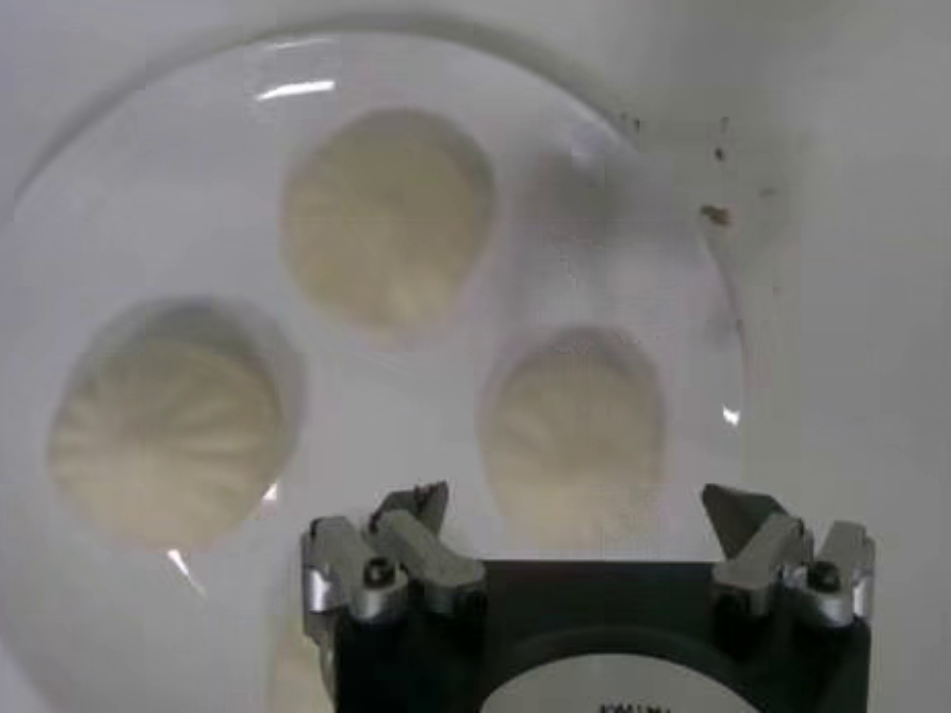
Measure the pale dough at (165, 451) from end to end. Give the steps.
True size: about 7.3 cm
Edge pixels: (132, 542), (203, 347)
Size in the image = sqrt((203 - 132)^2 + (542 - 347)^2) = 208 px
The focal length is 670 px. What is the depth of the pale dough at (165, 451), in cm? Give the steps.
Depth = focal length * true size / size in the image = 670 * 7.3 / 208 = 23.5 cm
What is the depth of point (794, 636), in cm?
14.5
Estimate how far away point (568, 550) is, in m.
0.315
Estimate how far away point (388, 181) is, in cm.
28.8
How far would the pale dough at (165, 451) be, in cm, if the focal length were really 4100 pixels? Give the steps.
Depth = focal length * true size / size in the image = 4100 * 7.3 / 208 = 143.9 cm
